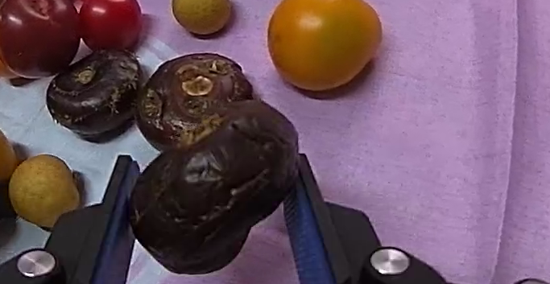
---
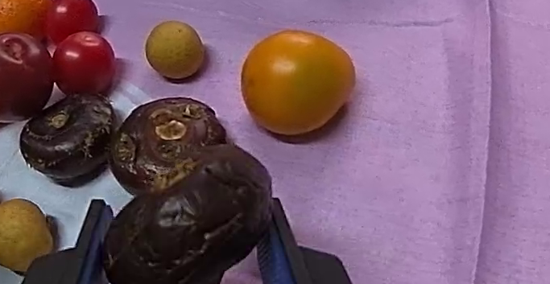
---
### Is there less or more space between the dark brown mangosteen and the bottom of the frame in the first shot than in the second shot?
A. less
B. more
B

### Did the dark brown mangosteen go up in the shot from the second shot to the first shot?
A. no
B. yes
B

